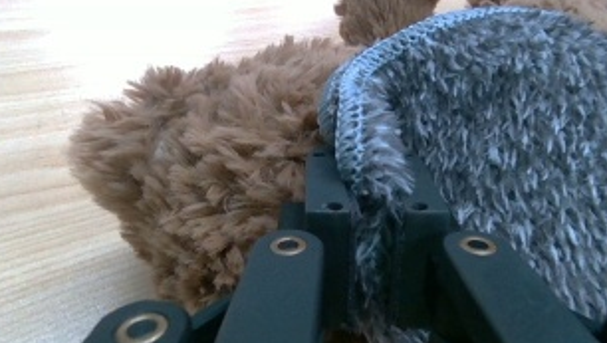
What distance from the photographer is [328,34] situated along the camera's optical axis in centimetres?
32.0

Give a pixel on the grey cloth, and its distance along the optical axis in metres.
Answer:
(556, 149), 0.121 metres

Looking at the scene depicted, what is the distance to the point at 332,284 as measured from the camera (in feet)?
0.284

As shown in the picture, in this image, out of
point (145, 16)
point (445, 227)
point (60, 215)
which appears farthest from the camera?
point (145, 16)

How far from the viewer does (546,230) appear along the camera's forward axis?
11.7cm

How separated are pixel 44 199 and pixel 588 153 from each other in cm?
20.7

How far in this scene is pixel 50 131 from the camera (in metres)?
0.214

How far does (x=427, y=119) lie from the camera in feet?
0.399

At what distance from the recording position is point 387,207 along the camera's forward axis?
0.293 ft

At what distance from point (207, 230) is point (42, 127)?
14.3cm

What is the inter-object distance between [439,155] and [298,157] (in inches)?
1.60

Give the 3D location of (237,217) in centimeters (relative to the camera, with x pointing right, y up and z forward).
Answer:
(-1.8, -1.2, 11.7)

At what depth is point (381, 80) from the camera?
0.115 m

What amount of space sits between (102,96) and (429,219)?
0.206 metres

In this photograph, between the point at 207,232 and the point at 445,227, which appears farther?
the point at 207,232

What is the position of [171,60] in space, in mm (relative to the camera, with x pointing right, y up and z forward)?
(-78, 66, 264)

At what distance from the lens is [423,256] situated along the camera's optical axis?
8.4cm

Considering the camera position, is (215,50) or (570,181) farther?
(215,50)
